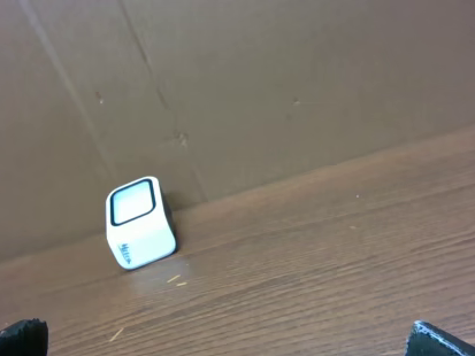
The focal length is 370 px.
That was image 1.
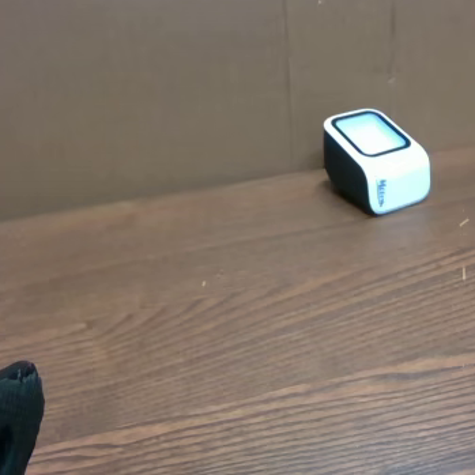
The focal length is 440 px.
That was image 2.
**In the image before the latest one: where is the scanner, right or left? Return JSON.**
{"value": "left"}

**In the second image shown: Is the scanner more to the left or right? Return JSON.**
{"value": "right"}

